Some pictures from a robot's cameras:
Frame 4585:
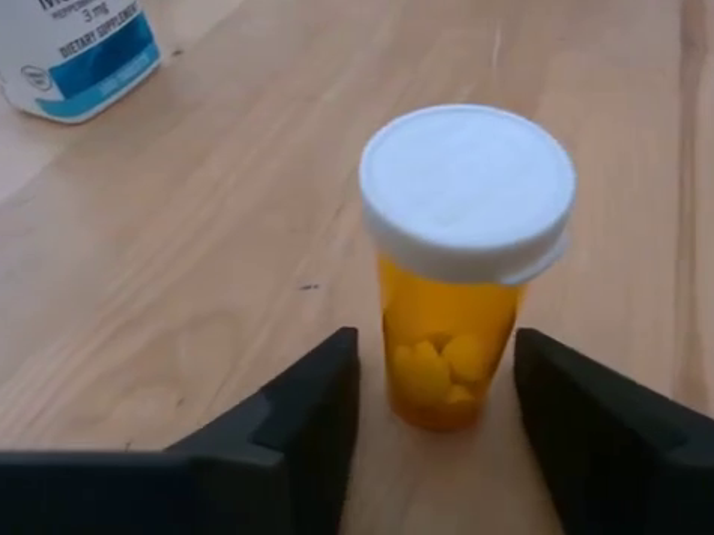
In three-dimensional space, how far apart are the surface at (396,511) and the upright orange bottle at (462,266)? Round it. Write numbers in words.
Six centimetres
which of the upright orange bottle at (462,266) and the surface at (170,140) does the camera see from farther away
The surface at (170,140)
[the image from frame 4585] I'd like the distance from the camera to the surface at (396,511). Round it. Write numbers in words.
Nine centimetres
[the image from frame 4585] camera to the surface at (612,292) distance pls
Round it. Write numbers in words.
Eleven centimetres
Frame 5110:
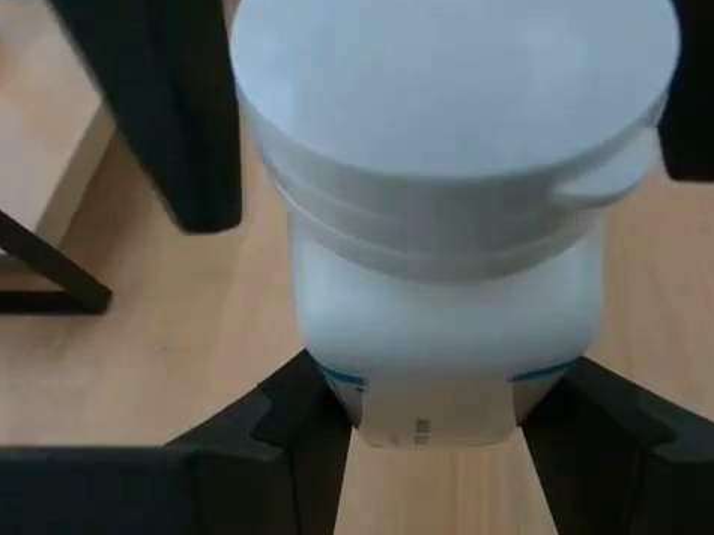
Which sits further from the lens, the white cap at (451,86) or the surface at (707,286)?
The surface at (707,286)
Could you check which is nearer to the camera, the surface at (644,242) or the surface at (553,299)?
The surface at (553,299)
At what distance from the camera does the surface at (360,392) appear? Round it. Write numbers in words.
Seven centimetres
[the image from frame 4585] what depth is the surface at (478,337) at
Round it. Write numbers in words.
Seven centimetres
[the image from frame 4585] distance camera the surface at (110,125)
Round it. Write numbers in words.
Sixteen centimetres
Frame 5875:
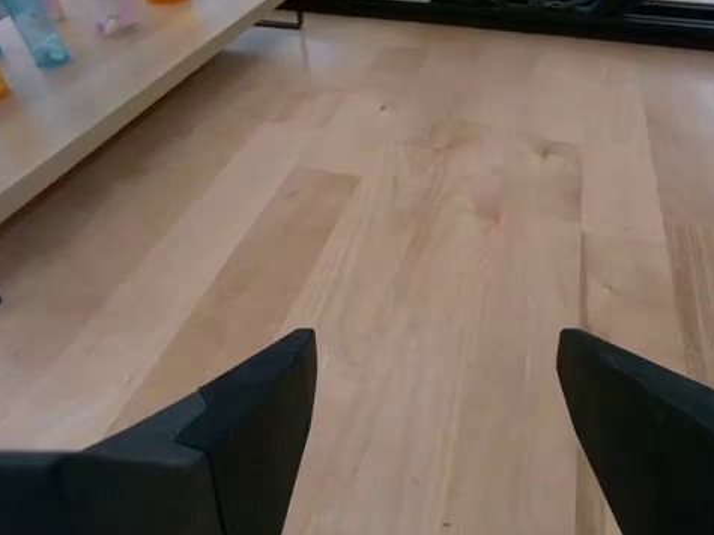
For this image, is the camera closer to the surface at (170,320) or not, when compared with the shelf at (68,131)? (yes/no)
Yes
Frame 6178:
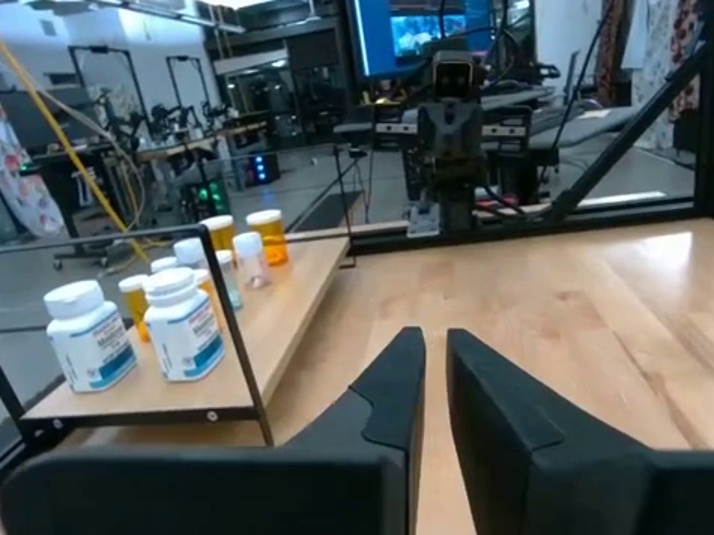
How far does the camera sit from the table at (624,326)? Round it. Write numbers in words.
Forty-four centimetres
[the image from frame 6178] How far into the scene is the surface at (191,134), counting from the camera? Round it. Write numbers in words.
Four hundred seventy centimetres
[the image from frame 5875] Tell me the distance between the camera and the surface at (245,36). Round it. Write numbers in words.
Fifty centimetres
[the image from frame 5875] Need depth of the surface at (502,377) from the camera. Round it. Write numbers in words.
Twenty-one centimetres
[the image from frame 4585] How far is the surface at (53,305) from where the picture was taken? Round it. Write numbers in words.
Twelve centimetres
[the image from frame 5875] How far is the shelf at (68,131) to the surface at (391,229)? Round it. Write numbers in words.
Twenty centimetres
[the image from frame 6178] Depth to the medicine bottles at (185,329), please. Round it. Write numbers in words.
Thirty-eight centimetres
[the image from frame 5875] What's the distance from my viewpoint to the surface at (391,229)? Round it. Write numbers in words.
Twenty-nine centimetres
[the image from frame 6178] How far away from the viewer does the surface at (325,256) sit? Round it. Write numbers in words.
Sixty-five centimetres
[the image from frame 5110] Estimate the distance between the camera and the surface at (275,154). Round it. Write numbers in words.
Five centimetres
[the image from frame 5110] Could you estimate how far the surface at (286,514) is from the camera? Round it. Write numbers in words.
Six centimetres
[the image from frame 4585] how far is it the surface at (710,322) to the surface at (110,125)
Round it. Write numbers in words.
Eighteen centimetres
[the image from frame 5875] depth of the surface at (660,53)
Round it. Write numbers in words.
Forty-four centimetres
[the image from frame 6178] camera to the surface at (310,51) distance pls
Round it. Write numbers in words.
Four hundred thirty-five centimetres
